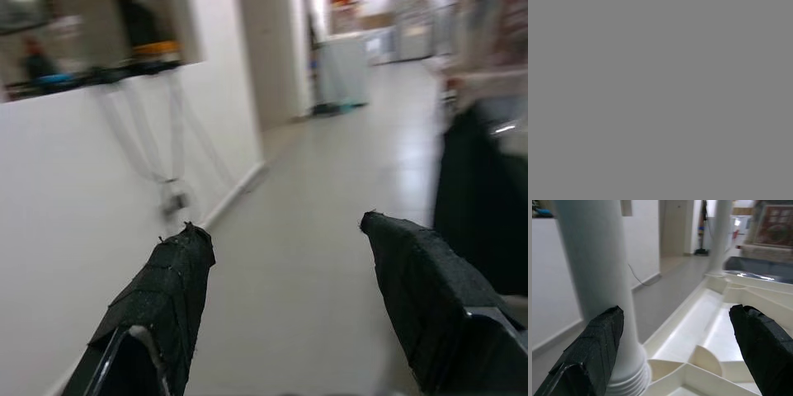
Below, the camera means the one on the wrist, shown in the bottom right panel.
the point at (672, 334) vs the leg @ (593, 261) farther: the point at (672, 334)
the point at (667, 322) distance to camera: 10 inches
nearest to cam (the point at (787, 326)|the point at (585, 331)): the point at (585, 331)
